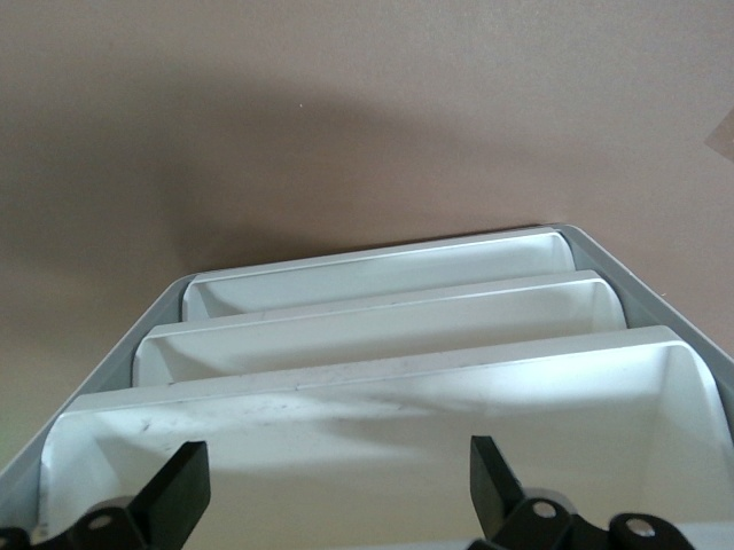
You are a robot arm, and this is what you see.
[request] Estimate the left/right move needed to align the gripper with the top drawer at pixel (368, 395). Answer in centimetres. Answer in JSON. Count left as positive.
[reply] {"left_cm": -1.0}
[request] What's the forward offset of the top drawer at pixel (368, 395) from the fingertips along the tool axis? Answer in centimetres. Answer in JSON.
[reply] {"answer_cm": 1.5}
[request] Compute the up-down displacement of the top drawer at pixel (368, 395) from the gripper's pointing axis in the tool frame. Answer in centimetres. Answer in JSON. Positive means up.
[reply] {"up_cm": 1.5}
